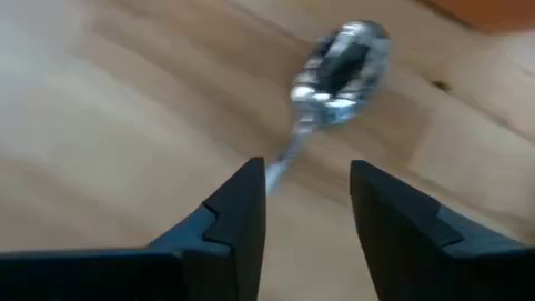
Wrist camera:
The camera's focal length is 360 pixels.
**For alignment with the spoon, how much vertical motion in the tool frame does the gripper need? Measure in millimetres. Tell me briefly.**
8 millimetres up in the tool frame.

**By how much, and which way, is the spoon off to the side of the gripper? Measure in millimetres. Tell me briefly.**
Probably 15 millimetres to the right.

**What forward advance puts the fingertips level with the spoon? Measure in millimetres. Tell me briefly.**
About 71 millimetres.

